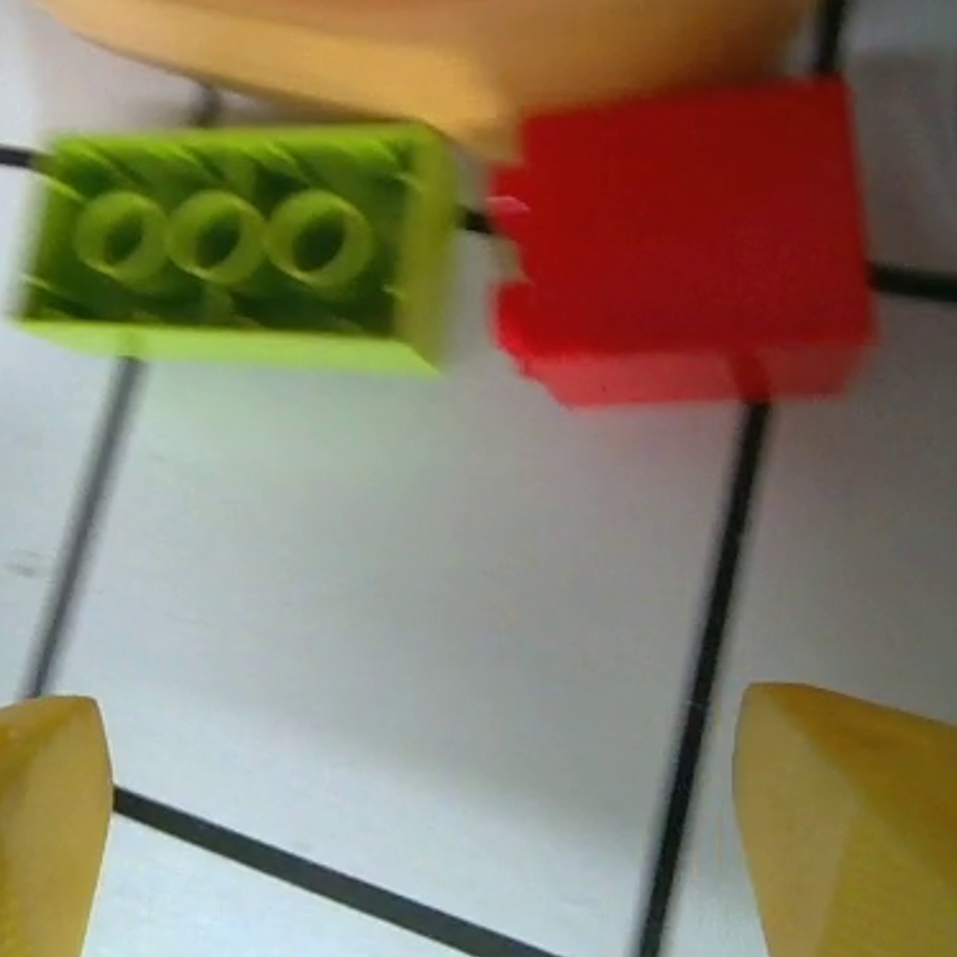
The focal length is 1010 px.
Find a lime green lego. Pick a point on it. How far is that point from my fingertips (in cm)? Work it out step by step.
Where the fingertips would meet: pixel (415, 747), depth ≈ 9.3 cm
Lime green lego: pixel (244, 246), depth ≈ 14.7 cm
Forward = object depth - fingertip depth = 14.7 - 9.3 = 5.4 cm
Right of the fingertips ≈ -2.4 cm
Down from the fingertips ≈ -5.3 cm
Straight-line distance = √(forward² + right² + down²) = √(5.4² + (-2.4)² + (-5.3)²) = 7.9 cm
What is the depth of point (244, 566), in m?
0.157
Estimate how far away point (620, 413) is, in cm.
14.5
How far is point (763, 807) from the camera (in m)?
0.086
